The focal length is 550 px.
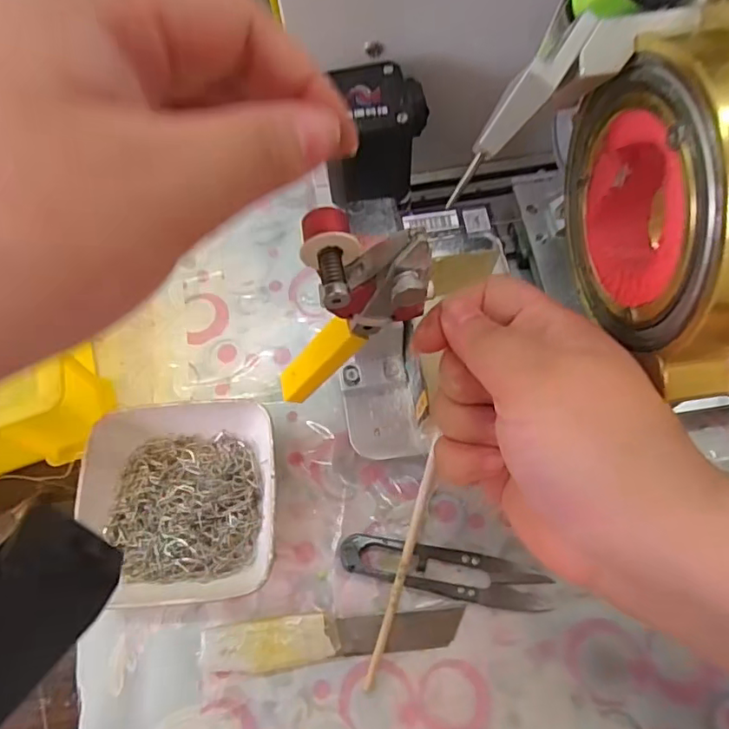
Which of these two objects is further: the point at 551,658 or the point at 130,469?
the point at 130,469

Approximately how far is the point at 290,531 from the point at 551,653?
138mm

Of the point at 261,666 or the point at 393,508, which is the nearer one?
the point at 261,666

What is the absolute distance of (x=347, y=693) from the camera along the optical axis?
0.258m

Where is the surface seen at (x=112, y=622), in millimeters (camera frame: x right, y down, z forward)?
(-124, 127, 269)

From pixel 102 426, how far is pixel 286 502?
0.340 feet

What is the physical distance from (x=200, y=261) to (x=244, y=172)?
25.3 cm

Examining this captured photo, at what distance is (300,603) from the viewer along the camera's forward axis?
0.269 m

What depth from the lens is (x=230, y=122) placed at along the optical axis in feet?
0.361

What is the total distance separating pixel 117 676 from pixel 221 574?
0.066 metres

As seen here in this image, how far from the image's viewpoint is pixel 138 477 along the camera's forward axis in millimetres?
286

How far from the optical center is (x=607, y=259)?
195 mm

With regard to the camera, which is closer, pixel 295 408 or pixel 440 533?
pixel 440 533

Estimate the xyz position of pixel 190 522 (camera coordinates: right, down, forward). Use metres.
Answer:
(-0.086, 0.078, 0.271)

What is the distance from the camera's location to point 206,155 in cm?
10.3

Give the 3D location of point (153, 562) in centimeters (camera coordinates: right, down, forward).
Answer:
(-10.3, 9.7, 26.8)

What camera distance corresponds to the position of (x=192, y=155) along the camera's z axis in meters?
0.101

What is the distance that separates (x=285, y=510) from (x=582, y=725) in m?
0.168

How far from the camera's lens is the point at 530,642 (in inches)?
10.28

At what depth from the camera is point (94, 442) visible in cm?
28.2

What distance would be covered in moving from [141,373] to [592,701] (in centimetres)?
28.7
